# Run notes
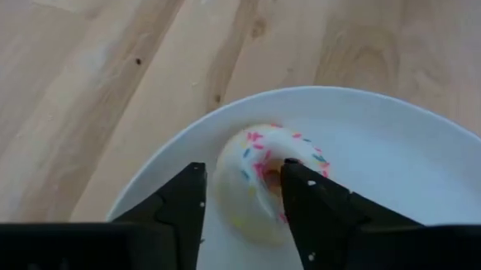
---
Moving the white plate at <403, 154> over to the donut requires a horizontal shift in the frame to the left.
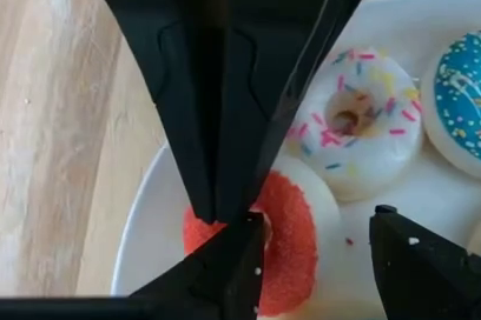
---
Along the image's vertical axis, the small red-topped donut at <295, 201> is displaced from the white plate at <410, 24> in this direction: down.
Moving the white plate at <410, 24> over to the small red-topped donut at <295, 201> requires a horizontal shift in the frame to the left.
